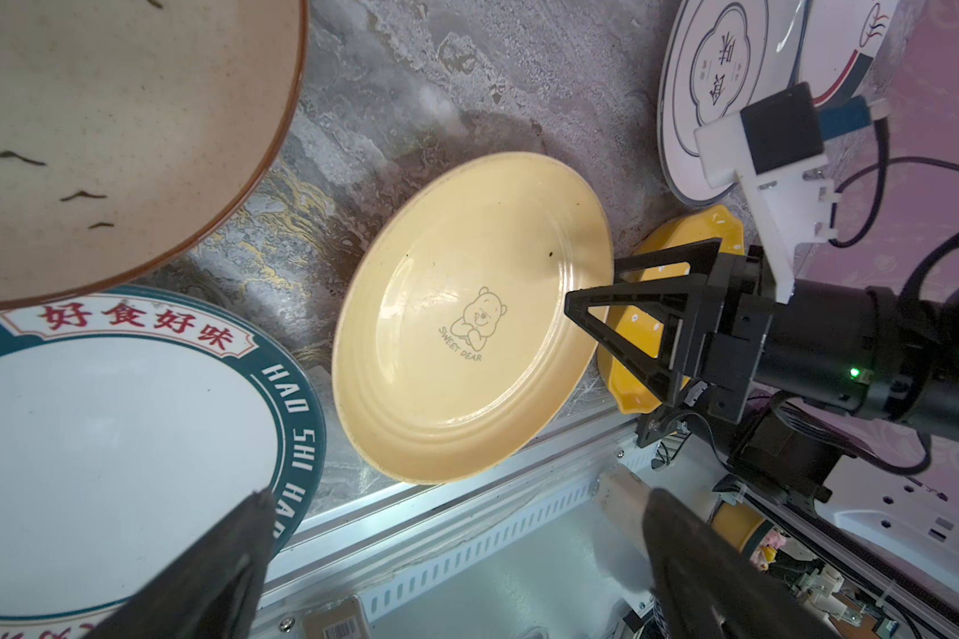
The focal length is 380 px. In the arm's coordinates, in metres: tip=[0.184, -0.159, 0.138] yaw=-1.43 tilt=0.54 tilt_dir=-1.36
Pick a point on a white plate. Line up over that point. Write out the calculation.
White plate: at (732, 48)
Spot straight below the gripper: (337, 326)
Error right in the image ≈ 0.319 m
Error up in the image ≈ 0.125 m
Image right, in the arm's axes = (cos(yaw), sin(yaw)) = (cos(-1.43), sin(-1.43)) = (0.140, -0.990)
Image up, in the arm's axes = (-sin(yaw), cos(yaw)) = (0.990, 0.140)
Move = error right · image right + error up · image up = 0.319 · (0.140, -0.990) + 0.125 · (0.990, 0.140) = (0.168, -0.298) m
Target = tip + move = (0.184, -0.159) + (0.168, -0.298) = (0.352, -0.457) m
Length of the move = √(0.168² + (-0.298)²) = 0.342 m
Lined up to begin with (within 0.02 m)? 0.342 ≥ 0.02, so no
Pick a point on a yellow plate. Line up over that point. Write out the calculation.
Yellow plate: at (714, 222)
Spot straight below the gripper: (337, 326)
Error right in the image ≈ 0.331 m
Error up in the image ≈ 0.000 m
Image right, in the arm's axes = (cos(yaw), sin(yaw)) = (cos(-1.43), sin(-1.43)) = (0.140, -0.990)
Image up, in the arm's axes = (-sin(yaw), cos(yaw)) = (0.990, 0.140)
Move = error right · image right + error up · image up = 0.331 · (0.140, -0.990) + 0.000 · (0.990, 0.140) = (0.046, -0.328) m
Target = tip + move = (0.184, -0.159) + (0.046, -0.328) = (0.230, -0.487) m
Length of the move = √(0.046² + (-0.328)²) = 0.331 m
Lined up to begin with (within 0.02 m)? 0.331 ≥ 0.02, so no
